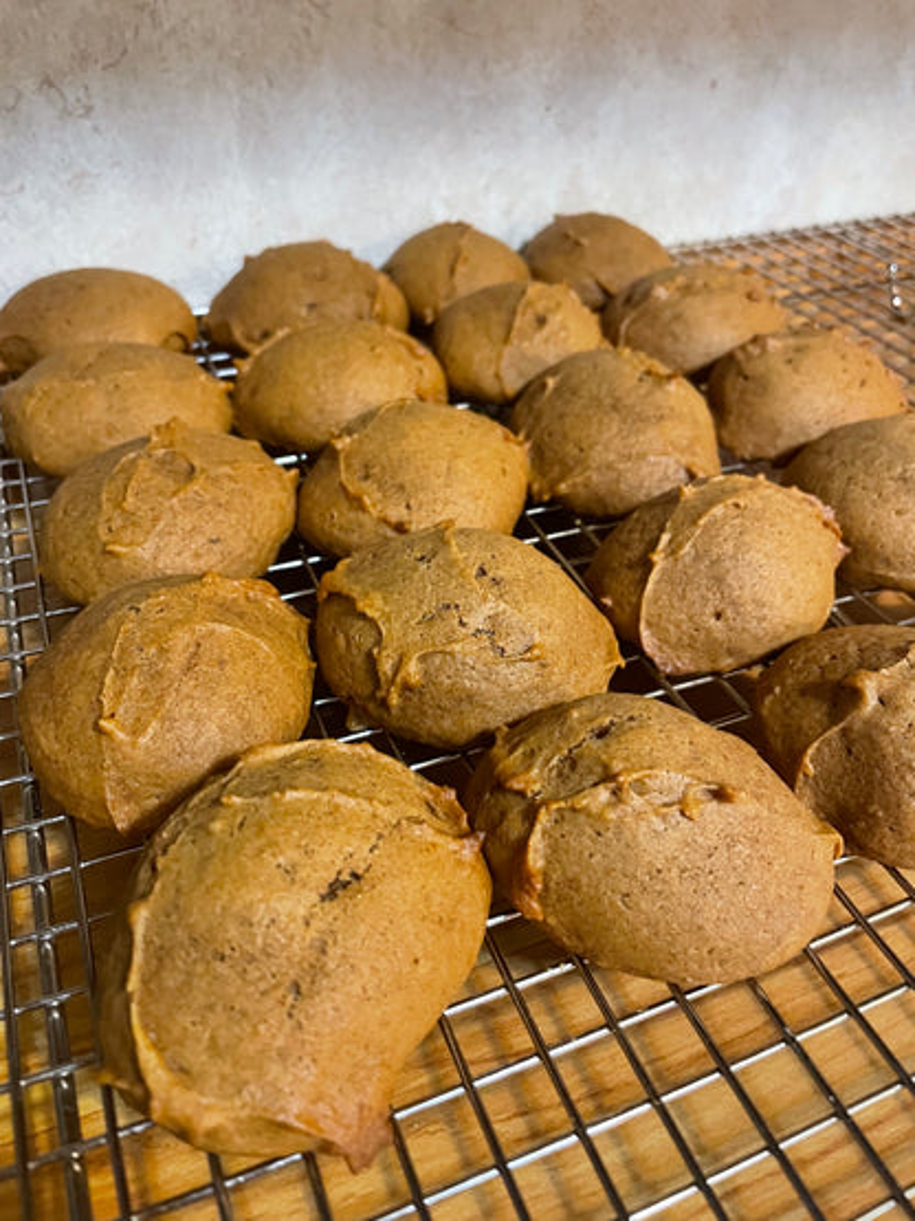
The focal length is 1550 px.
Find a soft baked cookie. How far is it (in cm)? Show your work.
Location: (289, 949)
Opposite edges: (179, 1134), (403, 764)
Size in the image = √((403 - 179)² + (1134 - 764)²) = 433 px
Real size ≈ 6.6 cm
Distance = focal length × real size / size in the image = 1550 × 6.6 / 433 = 23.6 cm
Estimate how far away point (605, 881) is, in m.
0.253
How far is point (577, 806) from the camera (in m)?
0.257
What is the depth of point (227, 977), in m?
0.232
